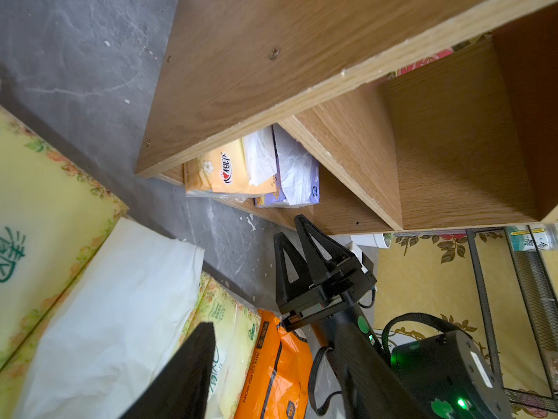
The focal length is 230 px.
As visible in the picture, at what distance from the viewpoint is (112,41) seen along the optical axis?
8.30 inches

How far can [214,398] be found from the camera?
0.667ft

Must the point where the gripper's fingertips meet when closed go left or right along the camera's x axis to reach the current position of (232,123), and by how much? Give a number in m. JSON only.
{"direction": "left", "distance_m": 0.025}

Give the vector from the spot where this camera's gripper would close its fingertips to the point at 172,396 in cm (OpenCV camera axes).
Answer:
(-2.7, 0.0, -3.2)

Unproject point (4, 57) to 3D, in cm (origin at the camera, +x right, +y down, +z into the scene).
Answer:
(-19.2, -9.9, 15.4)

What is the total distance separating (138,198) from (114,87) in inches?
3.85

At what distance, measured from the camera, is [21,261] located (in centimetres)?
11.5

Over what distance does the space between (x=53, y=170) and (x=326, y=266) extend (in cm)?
22.4

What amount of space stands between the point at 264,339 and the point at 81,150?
0.791 feet

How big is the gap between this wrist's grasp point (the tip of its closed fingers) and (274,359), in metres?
0.180

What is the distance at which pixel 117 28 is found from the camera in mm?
216

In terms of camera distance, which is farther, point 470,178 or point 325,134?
point 470,178

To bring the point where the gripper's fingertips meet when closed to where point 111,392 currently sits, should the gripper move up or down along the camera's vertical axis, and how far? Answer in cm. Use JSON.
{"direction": "down", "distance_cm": 5.7}

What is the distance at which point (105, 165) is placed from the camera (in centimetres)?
19.8

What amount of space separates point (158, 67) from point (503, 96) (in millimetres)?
442

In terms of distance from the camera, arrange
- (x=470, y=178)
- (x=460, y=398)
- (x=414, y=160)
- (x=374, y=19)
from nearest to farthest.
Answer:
(x=374, y=19), (x=460, y=398), (x=470, y=178), (x=414, y=160)

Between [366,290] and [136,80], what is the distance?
0.301 m

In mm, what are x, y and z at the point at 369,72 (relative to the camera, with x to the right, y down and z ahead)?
(38, -54, 98)

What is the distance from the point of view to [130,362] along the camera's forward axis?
15.3cm

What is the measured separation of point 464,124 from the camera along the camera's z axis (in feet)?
1.123

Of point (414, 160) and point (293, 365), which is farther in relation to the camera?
point (414, 160)

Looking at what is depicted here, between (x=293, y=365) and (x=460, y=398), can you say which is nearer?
(x=460, y=398)

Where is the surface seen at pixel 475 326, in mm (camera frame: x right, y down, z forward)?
(539, 301, 667)

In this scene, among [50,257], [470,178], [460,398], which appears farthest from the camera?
[470,178]

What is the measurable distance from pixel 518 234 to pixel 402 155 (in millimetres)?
523

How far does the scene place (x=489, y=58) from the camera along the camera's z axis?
345 millimetres

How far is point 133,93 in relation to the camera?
0.222 m
